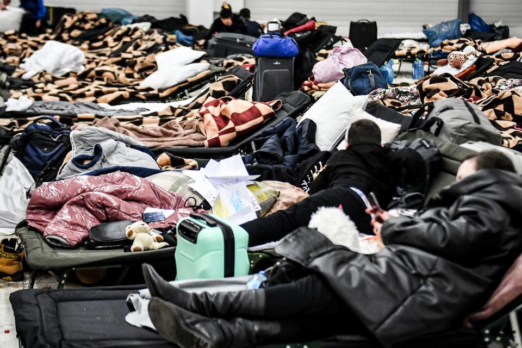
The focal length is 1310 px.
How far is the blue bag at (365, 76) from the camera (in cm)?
1153.1
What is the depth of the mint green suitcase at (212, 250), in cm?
560.5
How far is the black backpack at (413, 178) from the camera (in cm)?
661.7
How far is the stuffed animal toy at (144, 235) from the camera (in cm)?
688.3
